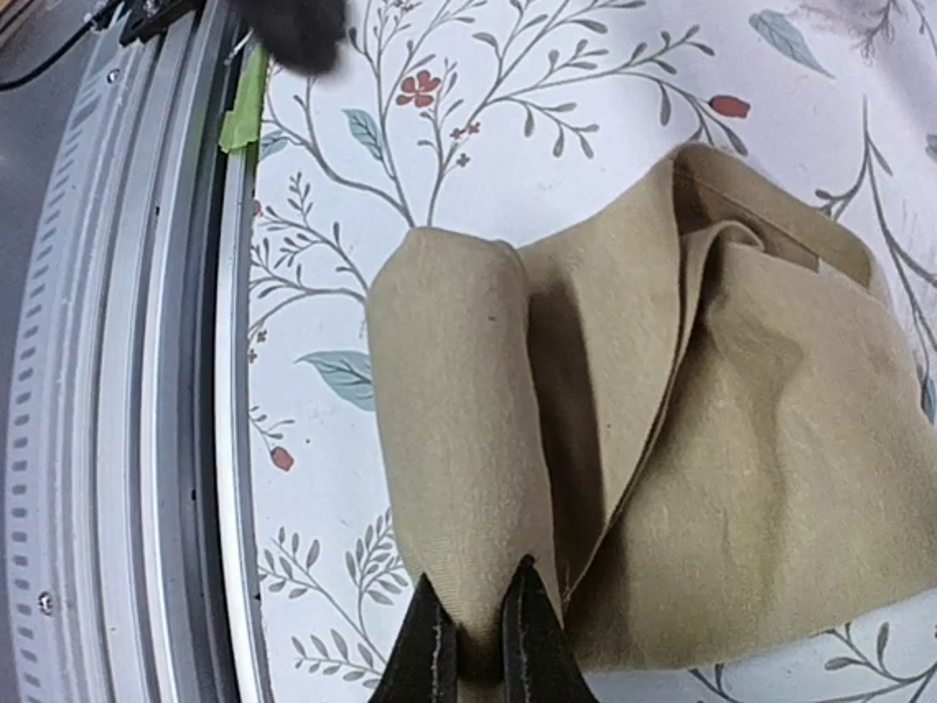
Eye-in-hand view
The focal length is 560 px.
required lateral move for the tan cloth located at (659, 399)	Right.
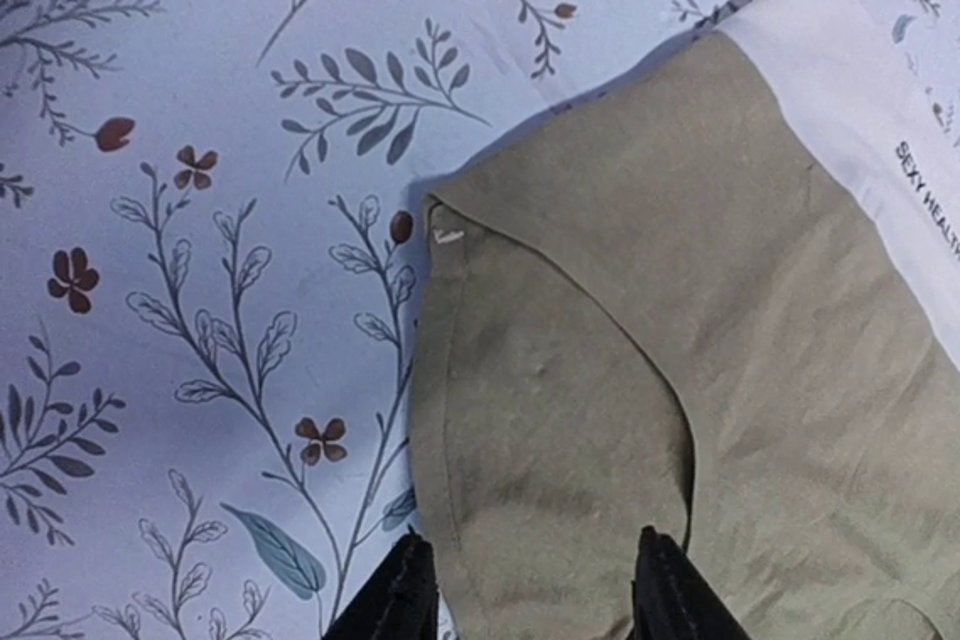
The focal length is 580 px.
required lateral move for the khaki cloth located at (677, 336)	Right.
